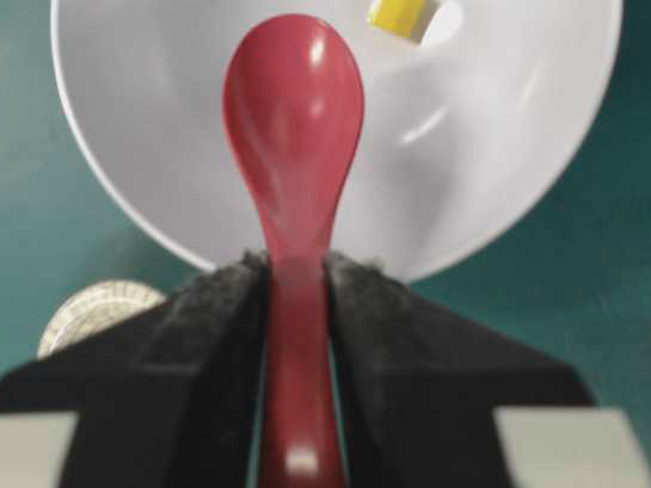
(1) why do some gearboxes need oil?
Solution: Oil cuts friction and wear between the gear teeth and helps carry heat away.
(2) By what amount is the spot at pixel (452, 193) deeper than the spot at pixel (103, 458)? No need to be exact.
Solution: 16 centimeters
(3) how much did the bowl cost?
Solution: can't tell from the photo
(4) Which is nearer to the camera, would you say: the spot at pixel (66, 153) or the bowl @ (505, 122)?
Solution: The bowl @ (505, 122)
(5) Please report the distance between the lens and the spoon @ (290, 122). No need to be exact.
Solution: 18 centimeters
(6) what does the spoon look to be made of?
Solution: shiny plastic, by the look of it
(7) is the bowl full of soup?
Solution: no, it isn't
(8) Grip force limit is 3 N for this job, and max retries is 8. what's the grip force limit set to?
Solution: The grip force limit is 3 N.
